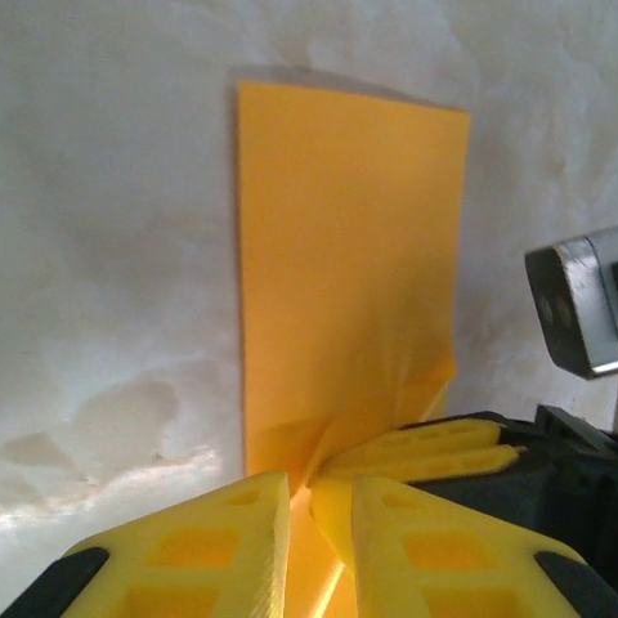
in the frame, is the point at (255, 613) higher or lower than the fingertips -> lower
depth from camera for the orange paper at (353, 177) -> 0.155 meters
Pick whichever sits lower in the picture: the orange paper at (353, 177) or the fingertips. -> the fingertips
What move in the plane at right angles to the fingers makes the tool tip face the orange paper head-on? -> 0.010 meters to the right; 0.041 meters up
